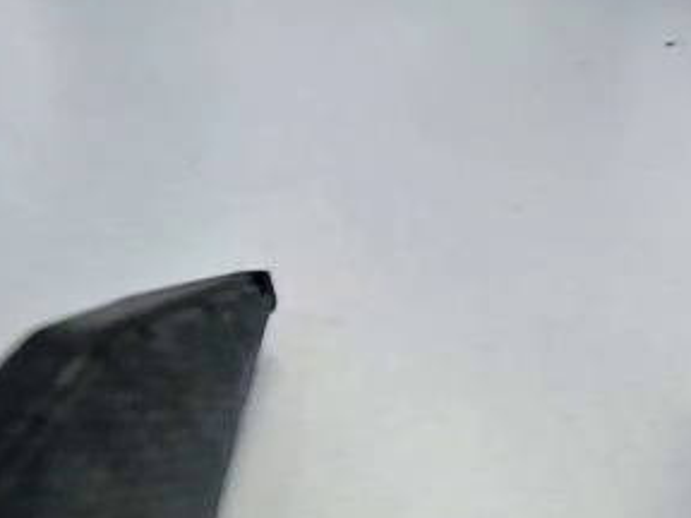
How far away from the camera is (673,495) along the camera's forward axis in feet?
0.33

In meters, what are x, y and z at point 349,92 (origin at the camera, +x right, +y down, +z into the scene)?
(0.001, -0.035, 0.154)

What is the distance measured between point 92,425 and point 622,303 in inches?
3.51

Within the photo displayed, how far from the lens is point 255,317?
97mm

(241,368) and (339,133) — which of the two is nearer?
(241,368)

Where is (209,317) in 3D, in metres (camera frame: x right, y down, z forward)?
(-0.014, 0.007, 0.087)

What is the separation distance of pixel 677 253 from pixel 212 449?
0.09m

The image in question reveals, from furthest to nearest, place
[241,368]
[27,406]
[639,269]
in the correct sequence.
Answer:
[639,269] > [241,368] > [27,406]

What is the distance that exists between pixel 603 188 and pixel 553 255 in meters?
0.03

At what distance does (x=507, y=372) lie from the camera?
0.11 meters

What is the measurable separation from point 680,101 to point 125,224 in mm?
128

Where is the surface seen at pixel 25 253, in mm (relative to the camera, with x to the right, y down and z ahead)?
(-45, -1, 119)

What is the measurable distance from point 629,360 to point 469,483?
0.04 m

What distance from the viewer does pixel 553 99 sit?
0.532ft

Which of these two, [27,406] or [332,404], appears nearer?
[27,406]

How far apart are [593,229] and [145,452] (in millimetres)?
93

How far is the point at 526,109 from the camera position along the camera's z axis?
0.521 ft

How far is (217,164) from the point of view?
135 mm

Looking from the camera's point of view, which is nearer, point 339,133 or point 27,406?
point 27,406

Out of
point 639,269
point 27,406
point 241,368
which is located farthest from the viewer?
point 639,269

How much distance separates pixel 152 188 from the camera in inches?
5.10

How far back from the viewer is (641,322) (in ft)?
0.40

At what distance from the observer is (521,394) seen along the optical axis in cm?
10.9
